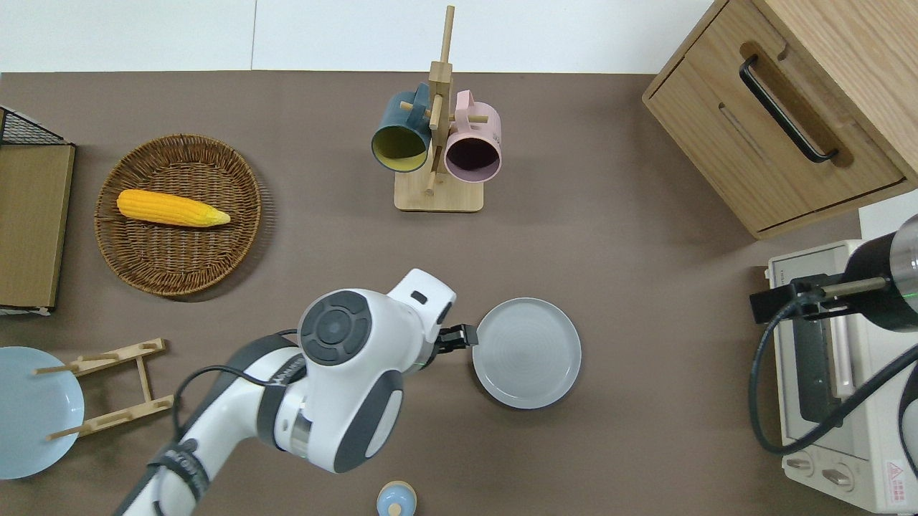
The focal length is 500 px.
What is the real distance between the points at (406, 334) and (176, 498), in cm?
23.7
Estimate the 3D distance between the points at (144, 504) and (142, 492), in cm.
1.3
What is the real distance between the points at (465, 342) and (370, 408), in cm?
22.1
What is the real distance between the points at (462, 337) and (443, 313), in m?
0.09
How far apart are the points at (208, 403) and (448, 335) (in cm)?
29.9
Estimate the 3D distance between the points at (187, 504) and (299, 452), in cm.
9.8
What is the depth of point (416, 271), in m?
0.60
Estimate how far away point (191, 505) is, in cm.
43.7
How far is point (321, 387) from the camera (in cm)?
44.1
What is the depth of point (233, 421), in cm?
47.5
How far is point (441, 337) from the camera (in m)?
0.66
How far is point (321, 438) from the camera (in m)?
0.45
